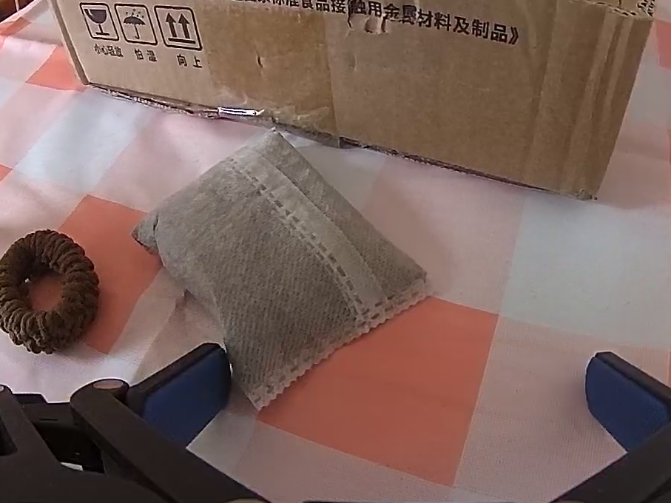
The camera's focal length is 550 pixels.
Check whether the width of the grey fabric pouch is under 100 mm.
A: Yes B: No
A
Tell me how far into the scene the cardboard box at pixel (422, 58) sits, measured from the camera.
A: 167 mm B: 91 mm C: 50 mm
A
